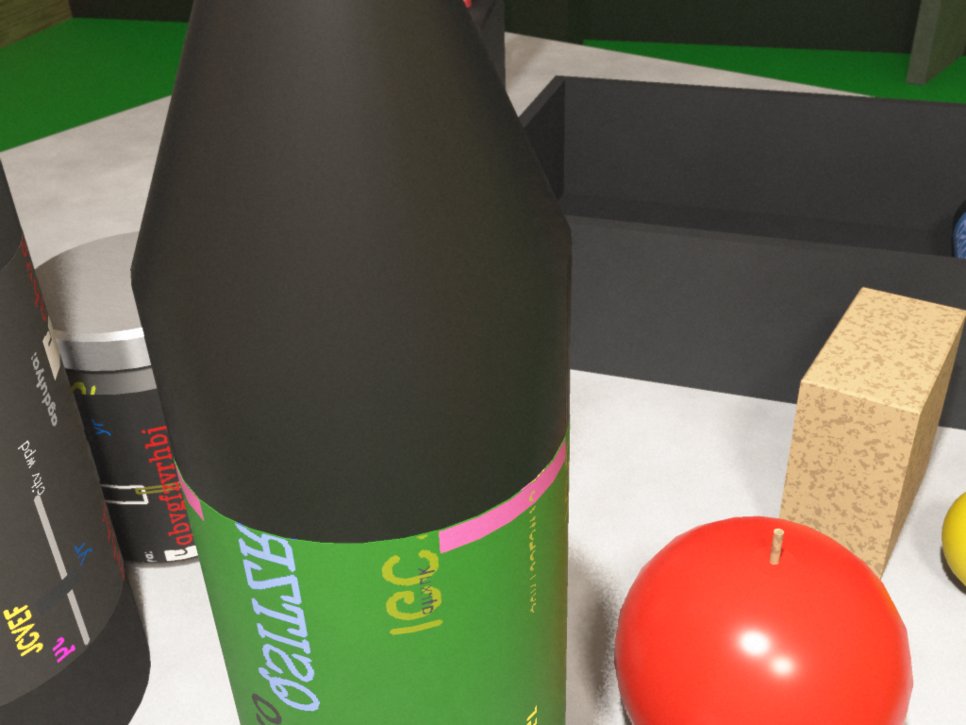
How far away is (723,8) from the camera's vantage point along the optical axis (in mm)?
3019

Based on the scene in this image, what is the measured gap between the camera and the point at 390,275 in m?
0.146

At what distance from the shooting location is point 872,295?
14.95 inches

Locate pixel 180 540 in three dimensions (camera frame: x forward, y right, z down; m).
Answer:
(0.368, -0.109, 0.064)

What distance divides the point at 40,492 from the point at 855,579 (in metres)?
0.213

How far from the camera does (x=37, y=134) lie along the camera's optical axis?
261.9 centimetres

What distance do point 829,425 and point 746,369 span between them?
114mm

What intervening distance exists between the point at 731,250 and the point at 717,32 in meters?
2.864

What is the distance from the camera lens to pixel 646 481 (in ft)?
1.345

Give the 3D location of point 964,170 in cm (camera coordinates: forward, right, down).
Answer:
(56.1, 26.4, -10.5)

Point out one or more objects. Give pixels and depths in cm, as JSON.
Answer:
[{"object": "box", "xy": [870, 421], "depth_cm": 32.9}]

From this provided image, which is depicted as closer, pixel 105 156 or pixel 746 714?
pixel 746 714

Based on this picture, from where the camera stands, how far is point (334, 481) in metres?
0.160

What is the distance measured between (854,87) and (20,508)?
9.177ft

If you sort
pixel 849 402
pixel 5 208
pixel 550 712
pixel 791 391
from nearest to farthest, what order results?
1. pixel 550 712
2. pixel 5 208
3. pixel 849 402
4. pixel 791 391

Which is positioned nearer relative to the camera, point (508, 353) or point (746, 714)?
point (508, 353)

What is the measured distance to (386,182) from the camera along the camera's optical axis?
14.4 cm

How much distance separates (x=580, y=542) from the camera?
382 mm
